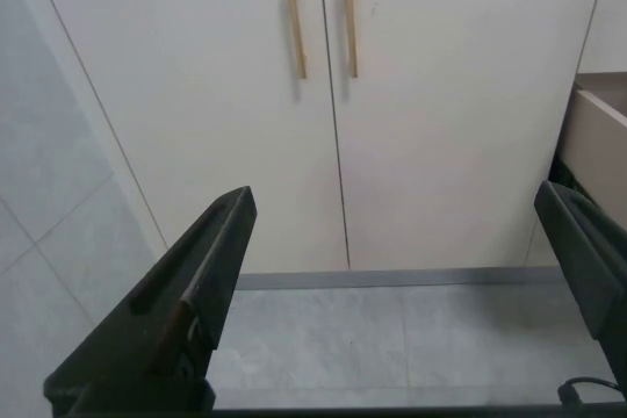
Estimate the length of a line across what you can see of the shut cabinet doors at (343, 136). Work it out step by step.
Physical span: about 79.1 cm
Edge pixels: (116, 136), (556, 136)
Apparent span = 556 - 116 = 440 px
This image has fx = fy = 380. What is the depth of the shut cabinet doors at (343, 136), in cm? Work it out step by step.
Distance = focal length * physical span / apparent span = 380 * 79.1 / 440 = 68.3 cm
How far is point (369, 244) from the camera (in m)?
0.843
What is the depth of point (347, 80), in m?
0.619
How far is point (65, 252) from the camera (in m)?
0.601
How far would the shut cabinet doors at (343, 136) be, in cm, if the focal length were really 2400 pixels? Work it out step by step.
Distance = focal length * physical span / apparent span = 2400 * 79.1 / 440 = 431.5 cm
